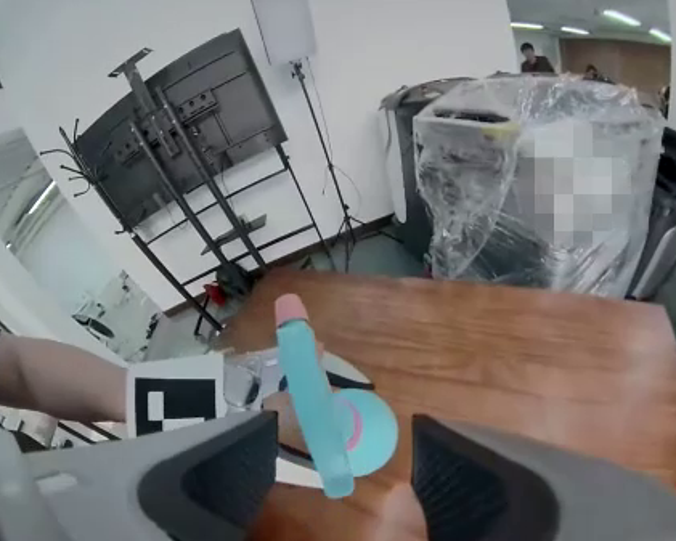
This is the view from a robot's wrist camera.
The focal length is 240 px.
If I'm looking through this camera, how far away is the point at <416, 103>, in cm? Return JSON. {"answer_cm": 93.9}
Estimate depth: the point at <527, 320>. Report lengths in cm. Return JSON. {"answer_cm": 35.5}
How far away from the viewer does the point at <346, 114> sit, in cm? Return JSON. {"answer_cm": 137.9}
How far back from the lens is the point at <183, 191>, in cm? Return JSON. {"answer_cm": 123.2}
If you measured from the camera, would the point at <171, 127> or the point at <363, 389> be closer? Return JSON. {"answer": "point at <363, 389>"}
